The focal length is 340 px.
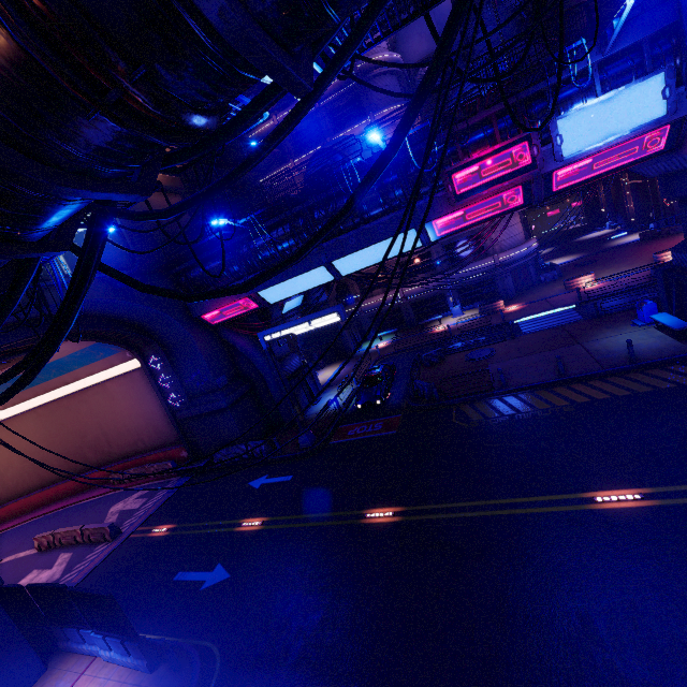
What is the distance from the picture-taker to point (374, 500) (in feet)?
45.5

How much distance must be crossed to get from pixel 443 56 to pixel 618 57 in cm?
1654

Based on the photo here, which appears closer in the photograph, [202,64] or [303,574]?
[202,64]

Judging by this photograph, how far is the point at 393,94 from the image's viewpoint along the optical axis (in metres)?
4.06

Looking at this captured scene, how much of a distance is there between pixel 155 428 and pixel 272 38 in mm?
28901

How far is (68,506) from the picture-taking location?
26.3 meters

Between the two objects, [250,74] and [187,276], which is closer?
[250,74]

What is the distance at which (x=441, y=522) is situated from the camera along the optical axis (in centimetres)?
1159

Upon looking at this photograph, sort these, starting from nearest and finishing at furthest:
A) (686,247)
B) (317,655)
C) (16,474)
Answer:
(317,655), (686,247), (16,474)

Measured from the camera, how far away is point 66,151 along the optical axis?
2695 mm

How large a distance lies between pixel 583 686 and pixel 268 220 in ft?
63.4

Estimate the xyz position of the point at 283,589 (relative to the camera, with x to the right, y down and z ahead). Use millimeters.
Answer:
(-1974, 8164, 11383)

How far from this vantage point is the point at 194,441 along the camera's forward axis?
80.5 ft

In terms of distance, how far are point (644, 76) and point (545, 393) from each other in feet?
41.0

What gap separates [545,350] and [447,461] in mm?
10730

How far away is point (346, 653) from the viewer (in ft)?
28.8

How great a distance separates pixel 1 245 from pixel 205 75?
2.96 meters

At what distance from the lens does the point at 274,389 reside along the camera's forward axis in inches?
931

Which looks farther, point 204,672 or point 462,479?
point 462,479

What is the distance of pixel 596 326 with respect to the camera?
20953 mm

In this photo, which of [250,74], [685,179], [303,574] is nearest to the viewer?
[250,74]

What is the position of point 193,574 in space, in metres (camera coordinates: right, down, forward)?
(-5.98, 9.24, 13.73)

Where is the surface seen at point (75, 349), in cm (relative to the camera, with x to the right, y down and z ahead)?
(-1790, 39, 2295)
